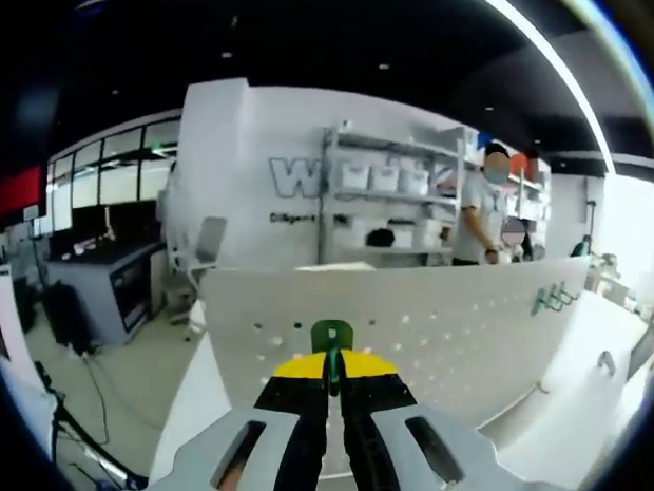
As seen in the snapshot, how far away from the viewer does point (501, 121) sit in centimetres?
219.5

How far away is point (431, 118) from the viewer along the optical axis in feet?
8.390

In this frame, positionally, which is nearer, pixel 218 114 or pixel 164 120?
pixel 218 114

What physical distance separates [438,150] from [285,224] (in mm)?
1973

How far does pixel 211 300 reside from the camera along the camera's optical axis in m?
0.129

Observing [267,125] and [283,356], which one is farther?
[267,125]

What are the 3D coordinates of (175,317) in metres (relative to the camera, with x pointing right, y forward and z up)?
(-1.488, 1.757, -0.699)

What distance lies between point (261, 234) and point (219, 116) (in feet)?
4.764

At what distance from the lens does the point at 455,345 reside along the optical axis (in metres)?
0.172

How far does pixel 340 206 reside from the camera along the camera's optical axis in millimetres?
2631

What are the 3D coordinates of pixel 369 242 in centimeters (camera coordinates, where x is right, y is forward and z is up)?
(43.4, 225.8, 3.2)

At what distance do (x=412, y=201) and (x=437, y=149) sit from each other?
824 millimetres

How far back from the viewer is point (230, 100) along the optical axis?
6.265 ft

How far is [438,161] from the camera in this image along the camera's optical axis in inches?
103.98

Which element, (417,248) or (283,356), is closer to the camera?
(283,356)

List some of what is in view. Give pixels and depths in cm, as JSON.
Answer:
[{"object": "white perforated mounting plate", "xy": [431, 338], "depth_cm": 16.4}]

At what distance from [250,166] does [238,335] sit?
253.4 cm

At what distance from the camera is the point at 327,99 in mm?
2307
